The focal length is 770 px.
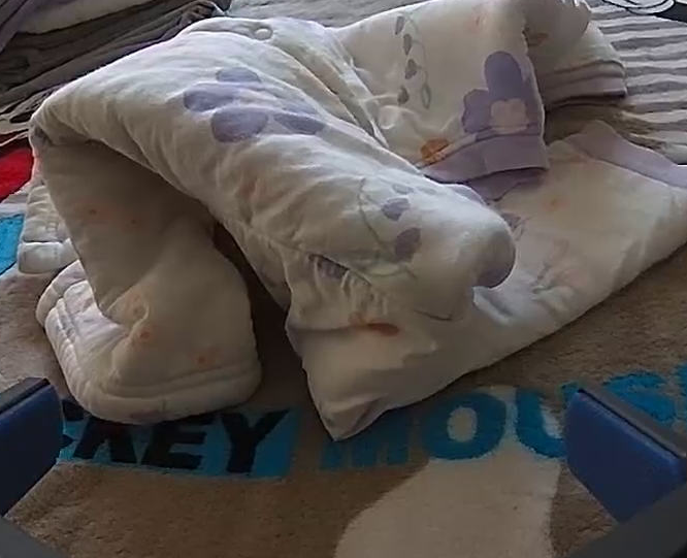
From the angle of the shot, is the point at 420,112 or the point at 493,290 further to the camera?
the point at 420,112

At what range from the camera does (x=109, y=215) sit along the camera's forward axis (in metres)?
0.292

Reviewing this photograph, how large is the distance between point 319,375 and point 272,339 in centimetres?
5.5

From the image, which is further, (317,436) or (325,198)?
(317,436)

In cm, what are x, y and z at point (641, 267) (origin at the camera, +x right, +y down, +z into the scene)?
(11.5, -0.3, 28.1)

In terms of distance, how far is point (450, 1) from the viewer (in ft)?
1.097

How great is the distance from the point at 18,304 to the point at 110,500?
0.152m

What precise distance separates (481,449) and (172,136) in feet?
0.484

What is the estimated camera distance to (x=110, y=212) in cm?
29.2

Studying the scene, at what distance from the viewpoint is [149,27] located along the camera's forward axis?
62.9cm

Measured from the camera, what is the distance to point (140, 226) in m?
0.295

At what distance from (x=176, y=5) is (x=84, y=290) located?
0.383 m

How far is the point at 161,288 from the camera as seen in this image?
28.1 cm

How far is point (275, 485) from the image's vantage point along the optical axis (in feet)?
0.844

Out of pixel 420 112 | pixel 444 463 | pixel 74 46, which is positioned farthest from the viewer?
pixel 74 46

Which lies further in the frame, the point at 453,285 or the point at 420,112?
the point at 420,112

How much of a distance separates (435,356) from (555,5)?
179mm

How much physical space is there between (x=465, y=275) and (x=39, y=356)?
216mm

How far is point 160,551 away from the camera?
245 millimetres

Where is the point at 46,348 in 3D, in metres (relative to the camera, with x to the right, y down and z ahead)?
(-0.138, 0.034, 0.340)

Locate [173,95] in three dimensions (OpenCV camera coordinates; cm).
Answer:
(-5.9, -6.4, 26.0)

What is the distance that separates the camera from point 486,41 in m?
0.314

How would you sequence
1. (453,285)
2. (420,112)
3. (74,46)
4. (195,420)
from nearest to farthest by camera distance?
1. (453,285)
2. (195,420)
3. (420,112)
4. (74,46)
